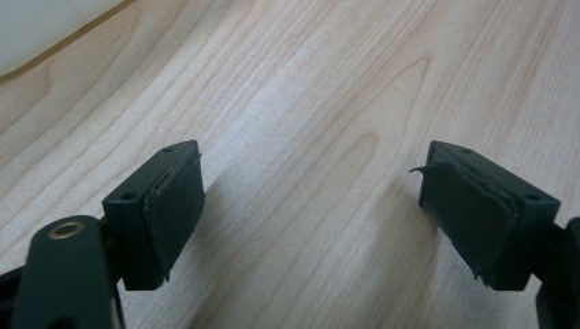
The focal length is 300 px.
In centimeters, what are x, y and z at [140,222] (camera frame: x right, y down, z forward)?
(-3.1, 1.2, 6.2)

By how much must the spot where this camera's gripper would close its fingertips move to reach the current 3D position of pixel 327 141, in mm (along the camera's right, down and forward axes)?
(4, -11, 1)

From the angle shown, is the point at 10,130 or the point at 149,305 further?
the point at 10,130

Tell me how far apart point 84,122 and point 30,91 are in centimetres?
3.1

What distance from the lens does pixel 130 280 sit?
0.066 metres

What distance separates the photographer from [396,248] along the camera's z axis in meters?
0.096

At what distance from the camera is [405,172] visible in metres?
0.108

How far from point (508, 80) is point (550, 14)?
0.052 metres

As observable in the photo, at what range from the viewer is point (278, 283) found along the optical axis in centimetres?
9.2

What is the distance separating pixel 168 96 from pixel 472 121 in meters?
0.122

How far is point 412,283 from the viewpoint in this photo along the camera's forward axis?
0.301ft

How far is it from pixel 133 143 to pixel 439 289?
117 millimetres

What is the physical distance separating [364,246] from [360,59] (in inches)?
3.16

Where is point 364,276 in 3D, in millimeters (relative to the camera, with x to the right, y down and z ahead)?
(23, 35, 93)

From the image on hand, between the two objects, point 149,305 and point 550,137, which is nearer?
point 149,305

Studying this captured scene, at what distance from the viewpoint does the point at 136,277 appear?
0.066 metres

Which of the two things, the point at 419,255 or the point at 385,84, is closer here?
the point at 419,255

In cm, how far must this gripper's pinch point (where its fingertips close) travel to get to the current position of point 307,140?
1.2

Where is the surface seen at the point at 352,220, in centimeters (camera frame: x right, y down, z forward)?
(2.1, 1.9, 10.0)

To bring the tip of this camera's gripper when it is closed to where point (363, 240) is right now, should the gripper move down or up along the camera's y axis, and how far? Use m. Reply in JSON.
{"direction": "down", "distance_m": 0.023}

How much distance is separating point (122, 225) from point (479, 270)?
0.077 m

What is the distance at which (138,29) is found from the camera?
0.137 metres

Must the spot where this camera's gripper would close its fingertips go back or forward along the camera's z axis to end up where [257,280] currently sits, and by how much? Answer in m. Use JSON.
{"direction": "back", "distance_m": 0.019}

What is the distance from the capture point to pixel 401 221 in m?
0.100

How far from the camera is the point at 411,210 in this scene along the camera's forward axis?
10.2 centimetres
